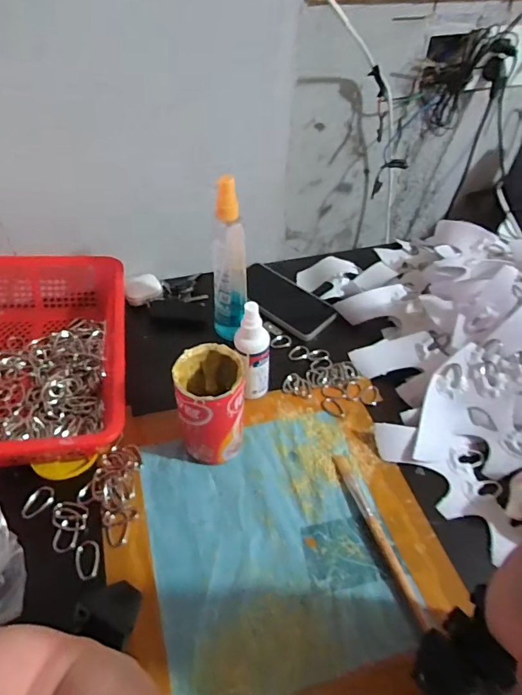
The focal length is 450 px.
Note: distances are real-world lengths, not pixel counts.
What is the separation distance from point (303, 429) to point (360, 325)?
20.2 cm

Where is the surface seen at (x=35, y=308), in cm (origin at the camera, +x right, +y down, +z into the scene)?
(-30.2, -5.2, 59.6)

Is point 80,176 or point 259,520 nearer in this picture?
point 259,520

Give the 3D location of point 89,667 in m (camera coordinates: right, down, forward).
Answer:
(-0.050, 0.092, 0.128)

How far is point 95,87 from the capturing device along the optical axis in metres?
0.493

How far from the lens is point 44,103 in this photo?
18.94 inches

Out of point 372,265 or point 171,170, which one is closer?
point 171,170

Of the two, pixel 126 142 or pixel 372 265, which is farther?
pixel 372 265

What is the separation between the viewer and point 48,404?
48.7 centimetres

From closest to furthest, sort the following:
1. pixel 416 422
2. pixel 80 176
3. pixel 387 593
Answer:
pixel 387 593, pixel 416 422, pixel 80 176

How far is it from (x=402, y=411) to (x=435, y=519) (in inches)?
4.73

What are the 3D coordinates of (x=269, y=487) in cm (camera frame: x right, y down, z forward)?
(0.8, 14.2, 45.4)

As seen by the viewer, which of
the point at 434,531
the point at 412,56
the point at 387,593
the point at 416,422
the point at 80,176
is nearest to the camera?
the point at 387,593

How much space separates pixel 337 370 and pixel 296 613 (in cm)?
27.1

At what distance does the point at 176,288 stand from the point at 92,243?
0.125m

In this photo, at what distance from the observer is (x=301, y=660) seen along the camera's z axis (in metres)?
0.355

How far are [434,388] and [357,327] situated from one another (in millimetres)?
164

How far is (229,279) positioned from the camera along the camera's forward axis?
53.4 cm

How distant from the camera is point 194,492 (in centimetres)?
44.6

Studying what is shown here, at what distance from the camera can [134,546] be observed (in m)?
0.411

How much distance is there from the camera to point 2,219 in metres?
0.542

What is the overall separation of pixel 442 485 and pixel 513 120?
2.251ft

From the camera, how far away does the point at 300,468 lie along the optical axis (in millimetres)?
468
